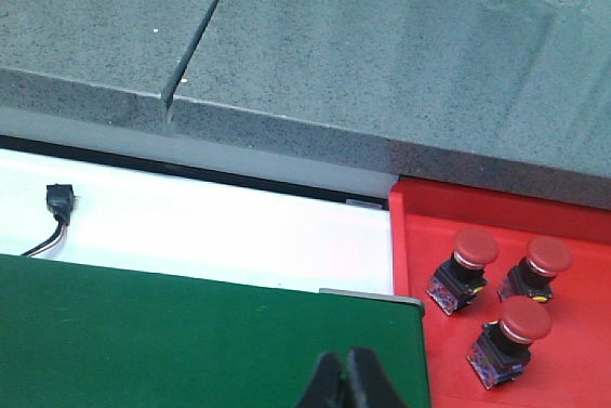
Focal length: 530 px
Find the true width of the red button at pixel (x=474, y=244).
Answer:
3.7 centimetres
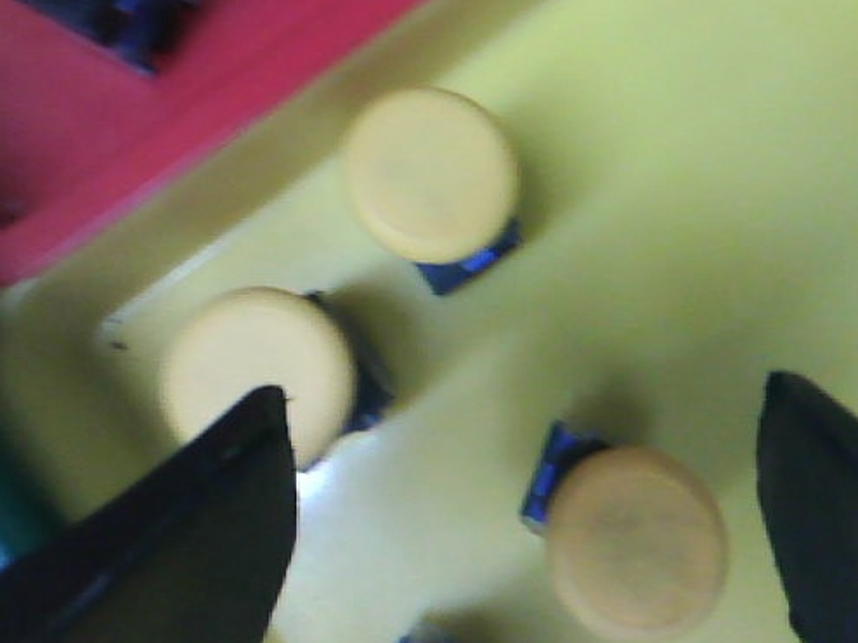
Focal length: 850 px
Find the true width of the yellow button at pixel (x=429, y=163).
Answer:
3.6 centimetres
